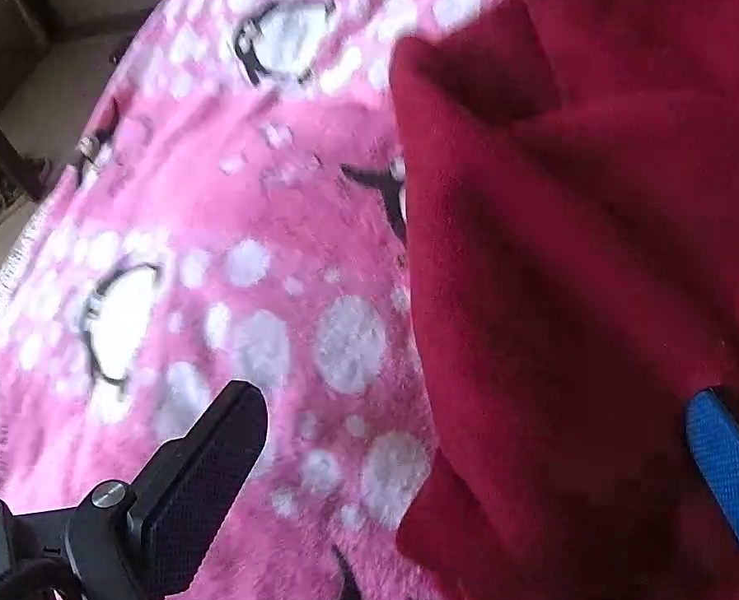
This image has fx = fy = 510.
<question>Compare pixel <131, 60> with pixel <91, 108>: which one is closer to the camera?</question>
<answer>Pixel <131, 60>, by the look of it.</answer>
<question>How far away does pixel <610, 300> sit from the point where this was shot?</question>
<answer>Depth: 4 in.</answer>
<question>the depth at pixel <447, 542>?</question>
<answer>Maybe 4 in.</answer>
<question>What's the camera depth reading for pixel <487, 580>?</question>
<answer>Looks like 4 in.</answer>
